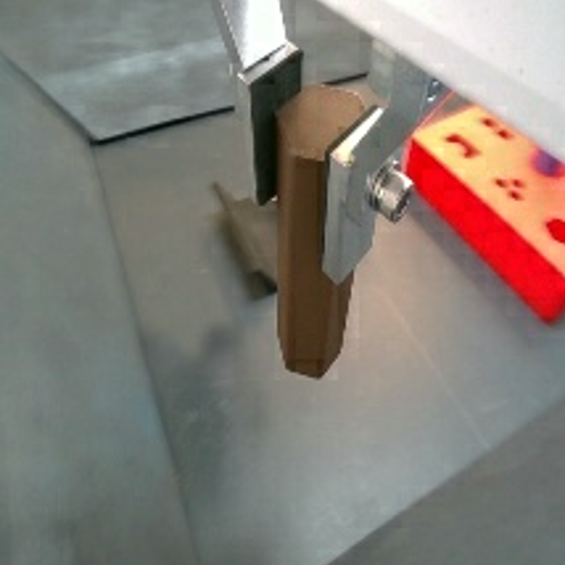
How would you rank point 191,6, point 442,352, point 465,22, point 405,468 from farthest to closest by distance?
point 191,6 → point 442,352 → point 405,468 → point 465,22

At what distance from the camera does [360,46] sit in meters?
0.713

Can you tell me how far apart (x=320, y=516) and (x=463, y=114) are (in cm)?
44.3

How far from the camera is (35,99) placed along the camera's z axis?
1.760 ft

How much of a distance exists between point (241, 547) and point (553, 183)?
45.5 centimetres

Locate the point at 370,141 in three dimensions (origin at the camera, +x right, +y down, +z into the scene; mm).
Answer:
(23, -28, 109)

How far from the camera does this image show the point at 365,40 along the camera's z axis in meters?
0.717

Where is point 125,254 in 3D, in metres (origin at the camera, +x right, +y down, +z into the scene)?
(-0.176, -0.023, 0.465)

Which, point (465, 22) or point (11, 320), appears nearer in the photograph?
point (465, 22)

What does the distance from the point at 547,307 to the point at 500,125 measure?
0.214m

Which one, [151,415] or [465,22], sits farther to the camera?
[151,415]

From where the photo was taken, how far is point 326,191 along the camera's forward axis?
125 millimetres

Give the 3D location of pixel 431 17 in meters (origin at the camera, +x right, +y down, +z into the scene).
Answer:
(0.025, -0.033, 0.068)

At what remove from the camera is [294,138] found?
0.421ft

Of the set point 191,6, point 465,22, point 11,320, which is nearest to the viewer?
point 465,22

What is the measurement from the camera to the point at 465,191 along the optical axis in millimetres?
475

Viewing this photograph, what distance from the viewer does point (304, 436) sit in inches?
13.86

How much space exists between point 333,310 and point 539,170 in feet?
1.464

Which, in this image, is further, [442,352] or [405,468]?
[442,352]

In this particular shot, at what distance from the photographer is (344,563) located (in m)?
0.282

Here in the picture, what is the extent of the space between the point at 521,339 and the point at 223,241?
331mm

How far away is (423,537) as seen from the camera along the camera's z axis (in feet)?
0.902

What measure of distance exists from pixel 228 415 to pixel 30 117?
0.374 m
